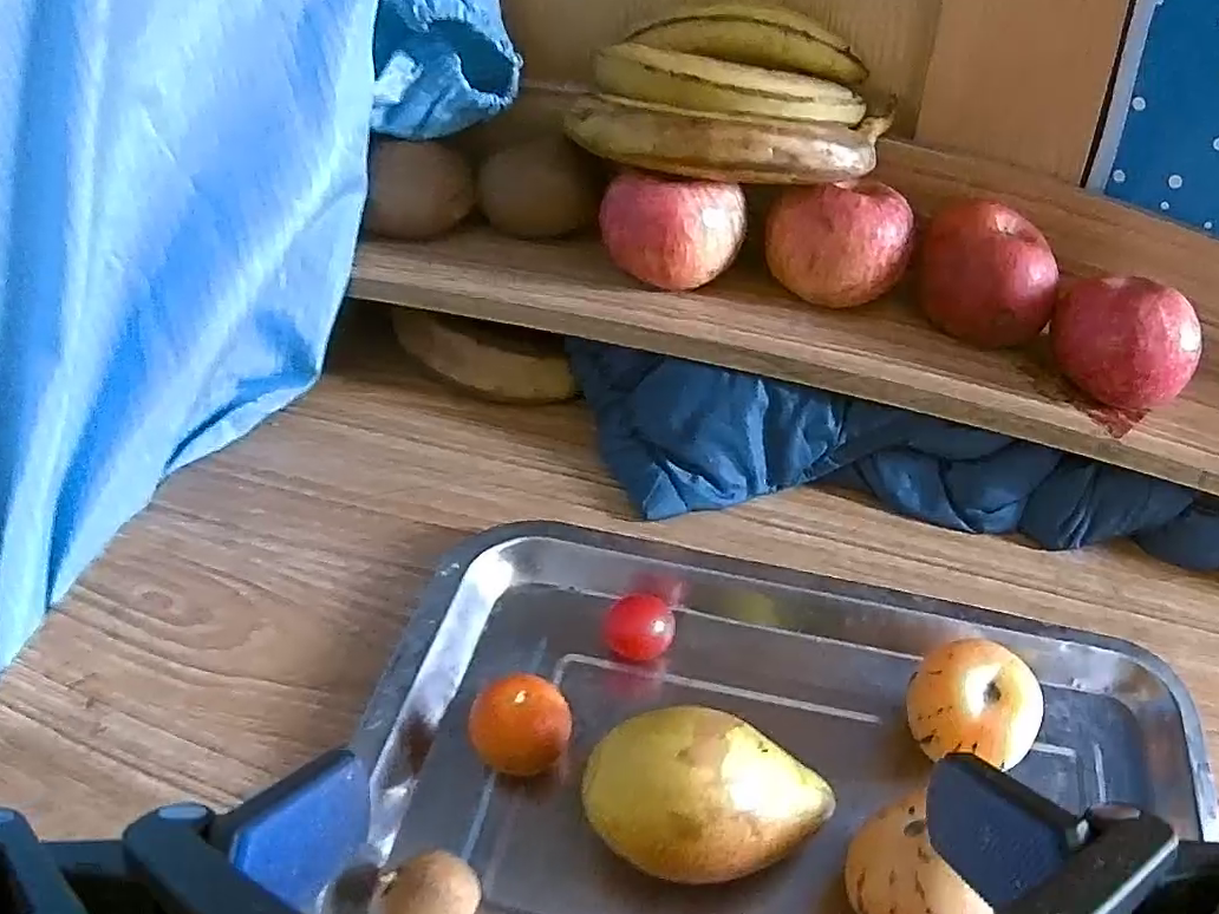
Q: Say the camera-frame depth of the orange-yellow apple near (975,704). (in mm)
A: 269 mm
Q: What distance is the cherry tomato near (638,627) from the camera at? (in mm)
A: 305 mm
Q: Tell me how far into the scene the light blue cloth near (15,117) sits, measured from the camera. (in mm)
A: 226 mm
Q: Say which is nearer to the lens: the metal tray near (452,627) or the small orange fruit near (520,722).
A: The small orange fruit
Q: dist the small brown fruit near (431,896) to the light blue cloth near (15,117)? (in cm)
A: 30.4 cm
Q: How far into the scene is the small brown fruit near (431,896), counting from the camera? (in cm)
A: 22.2 cm
